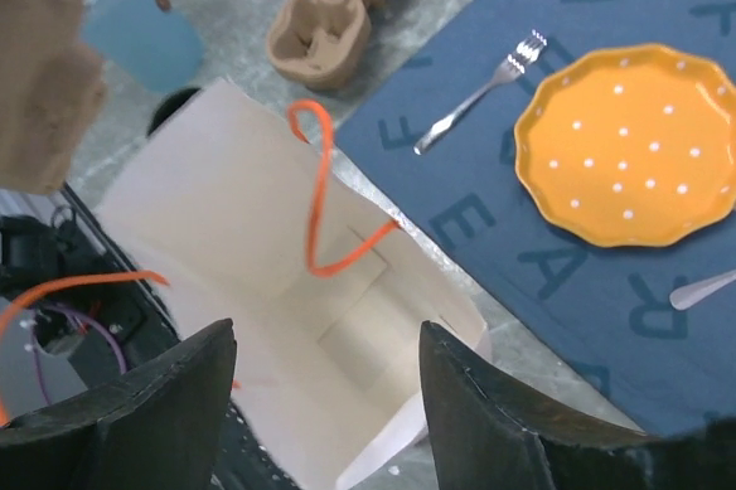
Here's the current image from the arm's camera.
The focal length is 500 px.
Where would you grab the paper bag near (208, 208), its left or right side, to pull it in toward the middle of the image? right
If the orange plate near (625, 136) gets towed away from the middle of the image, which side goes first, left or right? right
